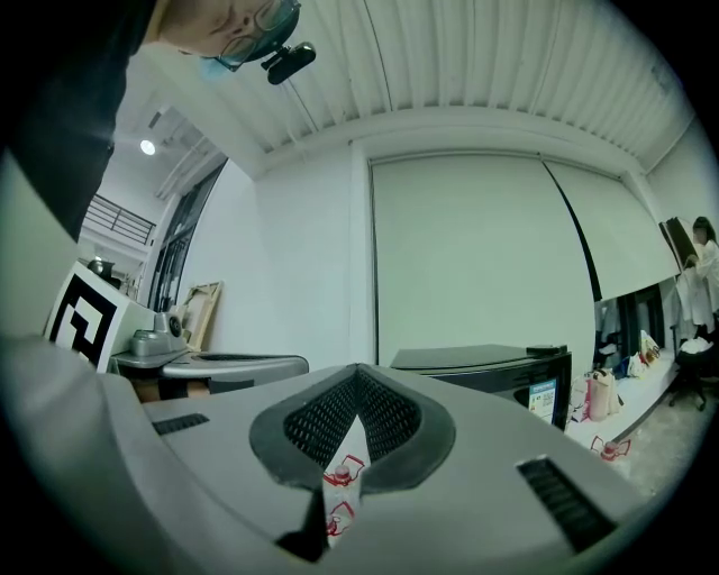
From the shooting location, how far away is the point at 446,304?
98.7cm

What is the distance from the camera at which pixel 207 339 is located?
4.039 feet

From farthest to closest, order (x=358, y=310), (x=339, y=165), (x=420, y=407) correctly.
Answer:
(x=339, y=165) → (x=358, y=310) → (x=420, y=407)

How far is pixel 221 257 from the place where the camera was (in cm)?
143.6

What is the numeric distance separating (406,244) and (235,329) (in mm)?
1485

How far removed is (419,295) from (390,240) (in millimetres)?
445

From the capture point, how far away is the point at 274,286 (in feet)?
3.821

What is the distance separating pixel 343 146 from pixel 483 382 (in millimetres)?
1975

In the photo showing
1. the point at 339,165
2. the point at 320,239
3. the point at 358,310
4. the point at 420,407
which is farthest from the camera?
the point at 339,165

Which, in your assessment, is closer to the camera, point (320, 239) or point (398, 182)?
point (320, 239)

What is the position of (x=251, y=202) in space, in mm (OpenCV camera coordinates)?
(-1176, -876, 1533)

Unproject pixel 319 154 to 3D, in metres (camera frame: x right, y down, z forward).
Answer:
(-0.418, -1.321, 1.454)

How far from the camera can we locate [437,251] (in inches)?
42.97

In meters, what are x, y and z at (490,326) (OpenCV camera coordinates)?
(0.800, 0.259, 0.886)

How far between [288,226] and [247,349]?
3.345 ft

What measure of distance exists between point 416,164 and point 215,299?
2.208 metres

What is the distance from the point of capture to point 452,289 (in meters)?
1.003

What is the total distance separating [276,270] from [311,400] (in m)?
1.293

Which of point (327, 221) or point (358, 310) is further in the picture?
point (327, 221)

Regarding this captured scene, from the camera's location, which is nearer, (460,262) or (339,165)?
(460,262)

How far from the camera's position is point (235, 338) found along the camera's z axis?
1150mm

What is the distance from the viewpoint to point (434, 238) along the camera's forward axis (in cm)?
111.9

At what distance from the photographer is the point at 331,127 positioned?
1.369m
